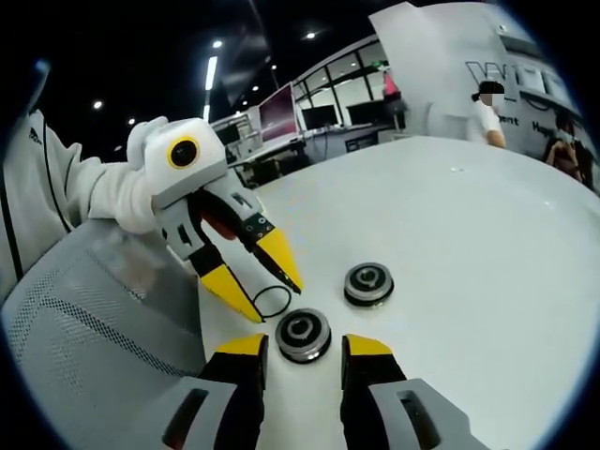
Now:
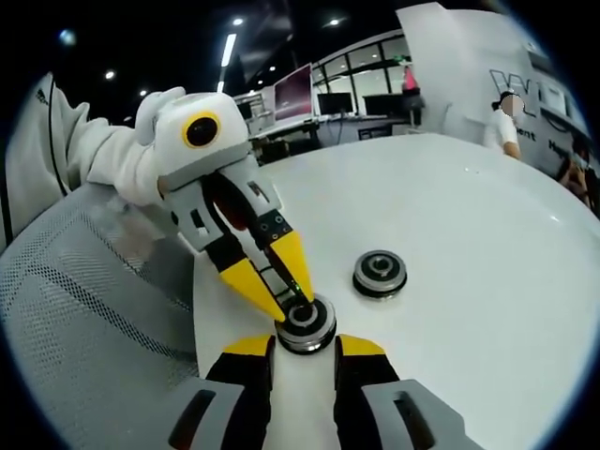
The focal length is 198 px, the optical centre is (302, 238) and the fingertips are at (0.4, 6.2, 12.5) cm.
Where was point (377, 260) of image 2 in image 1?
[364, 272]
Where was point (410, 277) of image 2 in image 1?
[397, 284]
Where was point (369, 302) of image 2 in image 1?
[361, 311]
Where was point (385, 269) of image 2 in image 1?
[373, 280]
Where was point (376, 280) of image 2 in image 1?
[364, 291]
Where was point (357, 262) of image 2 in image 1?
[347, 276]
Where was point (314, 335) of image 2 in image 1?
[311, 345]
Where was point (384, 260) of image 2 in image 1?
[371, 271]
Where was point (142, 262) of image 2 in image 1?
[146, 290]
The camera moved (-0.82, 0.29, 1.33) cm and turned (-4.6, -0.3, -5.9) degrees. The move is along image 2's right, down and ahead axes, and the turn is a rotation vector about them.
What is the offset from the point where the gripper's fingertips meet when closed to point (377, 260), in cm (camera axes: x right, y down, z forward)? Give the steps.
Same point in image 1: (364, 272)
Lens distortion: small
Without the rotation = (364, 272) rotated by (4.6, 0.3, 5.9) degrees = (361, 262)
Parallax in x = 361 - 377 = -16 px
Pixels from centre = 361 - 302 = 59 px
Depth = (focal length * move right - pixels from centre * move ahead) / parallax = (198 * (-0.82) - 59 * 1.33) / (-16) = (-162.36 - 78.47) / (-16) = -240.83 / (-16) = 15.1 cm
Right of the camera ~ 6.0 cm
Down from the camera ~ 1.8 cm
Offset = (right, down, depth) - fingertips = (6.0, 1.8, 15.1) - (0.4, 6.2, 12.5) = (5.6, -4.4, 2.6) cm
Between the fingers? no
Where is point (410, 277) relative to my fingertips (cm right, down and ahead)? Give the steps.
Same point in image 1: (397, 284)
Lens distortion: too large to triangulate
Estimated depth ~ 15.1 cm
Right of the camera ~ 9.3 cm
Down from the camera ~ 3.4 cm
Offset = (right, down, depth) - fingertips = (9.3, 3.4, 15.1) - (0.4, 6.2, 12.5) = (8.9, -2.8, 2.6) cm
Between the fingers? no
